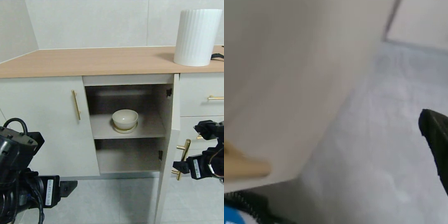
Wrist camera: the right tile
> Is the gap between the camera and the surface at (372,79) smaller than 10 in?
no
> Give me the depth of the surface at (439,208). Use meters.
about 0.738 m
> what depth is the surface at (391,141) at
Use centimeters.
about 76.9 cm
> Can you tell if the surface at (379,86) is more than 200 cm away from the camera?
no
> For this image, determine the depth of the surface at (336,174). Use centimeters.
about 74.0 cm
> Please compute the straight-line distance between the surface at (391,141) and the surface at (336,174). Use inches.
about 7.0 in
